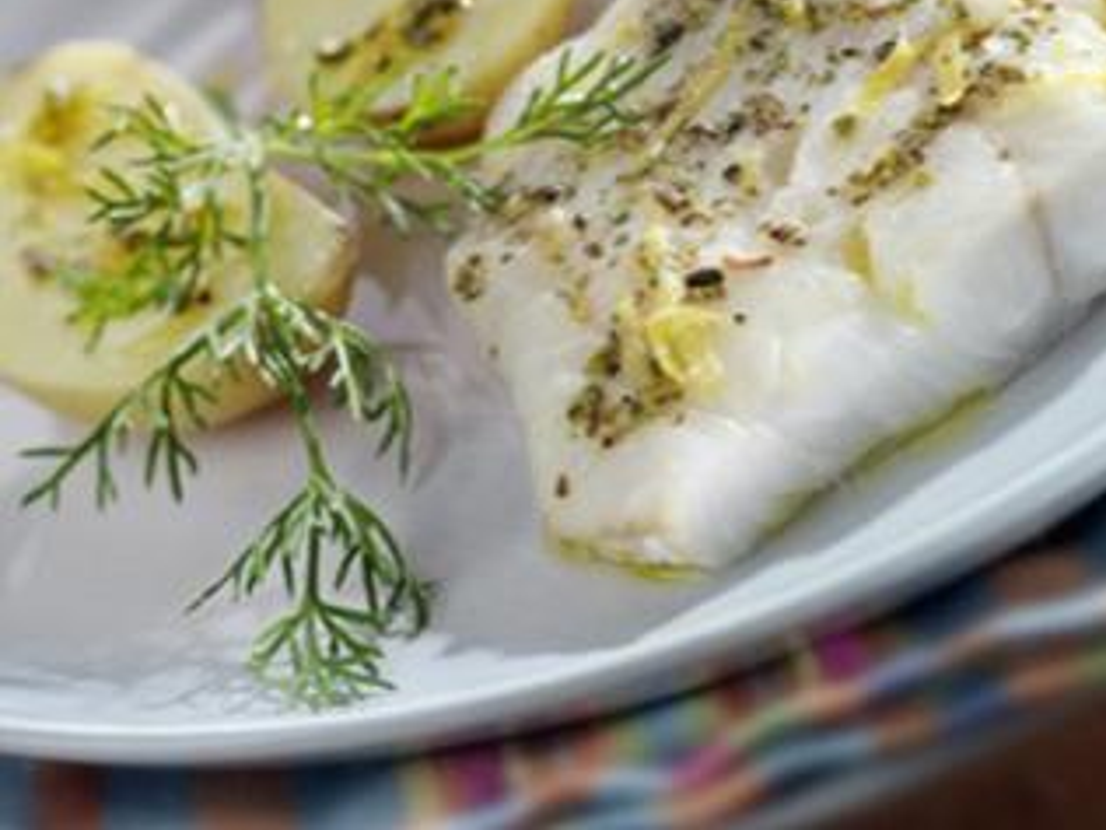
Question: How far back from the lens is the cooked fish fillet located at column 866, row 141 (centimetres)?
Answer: Estimated at 59.1 cm.

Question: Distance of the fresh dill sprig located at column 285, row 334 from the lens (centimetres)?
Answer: Roughly 61.7 cm.

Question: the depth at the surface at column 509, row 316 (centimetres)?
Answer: I'd say 60.4 cm.

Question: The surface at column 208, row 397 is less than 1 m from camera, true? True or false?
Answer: true

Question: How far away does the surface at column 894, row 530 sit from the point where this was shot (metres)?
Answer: Around 0.567 m.

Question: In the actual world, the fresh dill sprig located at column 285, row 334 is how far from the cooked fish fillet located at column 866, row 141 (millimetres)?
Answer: My estimate is 71 mm.

